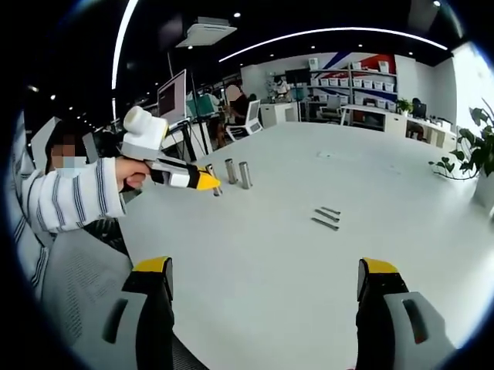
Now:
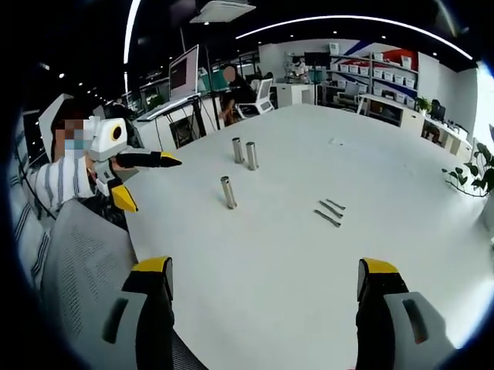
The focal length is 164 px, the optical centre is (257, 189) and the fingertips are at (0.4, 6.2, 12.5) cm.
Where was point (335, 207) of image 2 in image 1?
[331, 213]
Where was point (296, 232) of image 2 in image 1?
[296, 239]
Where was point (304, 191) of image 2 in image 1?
[299, 202]
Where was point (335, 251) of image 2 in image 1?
[336, 253]
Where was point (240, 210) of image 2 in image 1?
[237, 224]
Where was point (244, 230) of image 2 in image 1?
[243, 243]
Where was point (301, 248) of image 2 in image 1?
[302, 254]
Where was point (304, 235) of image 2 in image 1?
[304, 241]
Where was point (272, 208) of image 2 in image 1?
[270, 220]
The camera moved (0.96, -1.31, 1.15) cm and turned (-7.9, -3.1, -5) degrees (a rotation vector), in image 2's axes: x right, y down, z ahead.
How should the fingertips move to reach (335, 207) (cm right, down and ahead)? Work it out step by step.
Match in image 1: (331, 213)
Lens distortion: too large to triangulate
Depth ≈ 26.4 cm
Right of the camera ≈ 13.8 cm
Down from the camera ≈ 3.3 cm
Offset = (right, down, depth) - fingertips = (13.8, 3.3, 26.4) - (0.4, 6.2, 12.5) = (13.4, -2.9, 13.9) cm
Is that point where the fingertips would close? no
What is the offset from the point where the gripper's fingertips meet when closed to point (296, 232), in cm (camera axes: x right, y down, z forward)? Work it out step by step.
Match in image 1: (296, 239)
Lens distortion: too large to triangulate
Depth ≈ 23.6 cm
Right of the camera ≈ 5.9 cm
Down from the camera ≈ 6.5 cm
Offset = (right, down, depth) - fingertips = (5.9, 6.5, 23.6) - (0.4, 6.2, 12.5) = (5.5, 0.3, 11.1) cm
Is that point where the fingertips would close? no
